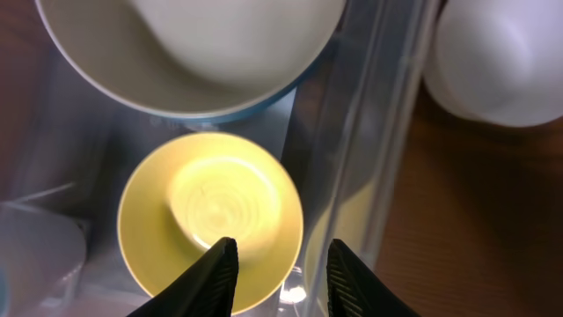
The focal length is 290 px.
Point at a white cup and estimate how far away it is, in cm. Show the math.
Pixel: (41, 238)
Endpoints: (42, 213), (42, 299)
Span in the image = 299 - 213 = 86 px
True span ~ 7.0 cm
Distance from the camera = focal length * true span / span in the image = 290 * 7.0 / 86 = 23.6 cm
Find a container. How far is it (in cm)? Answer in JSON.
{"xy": [76, 140], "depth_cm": 24.4}
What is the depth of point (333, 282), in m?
0.084
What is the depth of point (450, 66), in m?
0.252
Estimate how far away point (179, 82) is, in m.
0.203
